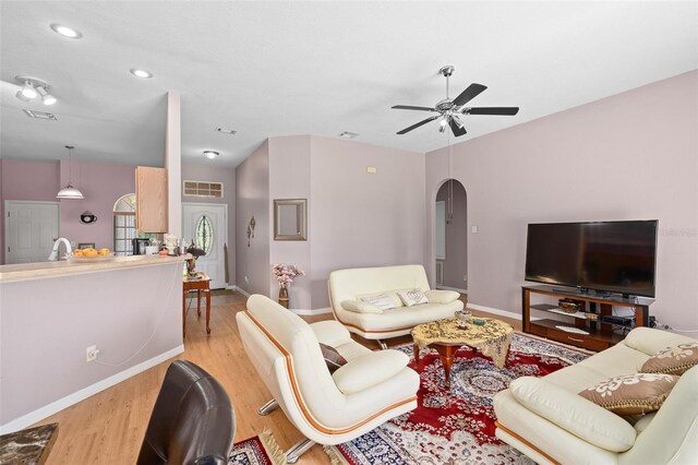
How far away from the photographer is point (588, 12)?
7.79 feet

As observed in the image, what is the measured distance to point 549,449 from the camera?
150 cm

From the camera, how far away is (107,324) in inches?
110

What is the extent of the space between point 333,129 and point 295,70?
1852mm

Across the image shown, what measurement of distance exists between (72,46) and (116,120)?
82.5 inches

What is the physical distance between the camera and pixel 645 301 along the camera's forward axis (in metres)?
3.40

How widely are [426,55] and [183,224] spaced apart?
20.3 ft

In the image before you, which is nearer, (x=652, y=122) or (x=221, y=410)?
(x=221, y=410)

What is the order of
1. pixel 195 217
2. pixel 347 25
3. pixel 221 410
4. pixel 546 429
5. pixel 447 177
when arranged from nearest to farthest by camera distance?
1. pixel 221 410
2. pixel 546 429
3. pixel 347 25
4. pixel 447 177
5. pixel 195 217

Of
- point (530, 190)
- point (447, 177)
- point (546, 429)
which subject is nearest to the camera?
point (546, 429)

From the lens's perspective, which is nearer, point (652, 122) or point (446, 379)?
point (446, 379)

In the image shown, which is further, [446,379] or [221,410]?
[446,379]

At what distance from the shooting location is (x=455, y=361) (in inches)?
126

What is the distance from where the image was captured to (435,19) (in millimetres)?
2410

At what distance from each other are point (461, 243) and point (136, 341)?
6079 mm

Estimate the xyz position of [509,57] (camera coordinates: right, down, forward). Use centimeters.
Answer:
(148, -161, 297)

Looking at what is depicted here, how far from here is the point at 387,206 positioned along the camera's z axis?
239 inches

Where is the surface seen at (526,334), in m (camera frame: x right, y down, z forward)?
(2.25, 1.29, 4.09)

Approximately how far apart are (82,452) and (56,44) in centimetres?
308

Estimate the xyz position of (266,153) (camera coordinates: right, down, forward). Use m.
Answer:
(-1.39, -1.34, 5.46)

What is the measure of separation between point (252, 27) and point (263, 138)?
297 centimetres

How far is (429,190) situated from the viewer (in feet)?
20.9

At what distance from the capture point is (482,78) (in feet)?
11.0
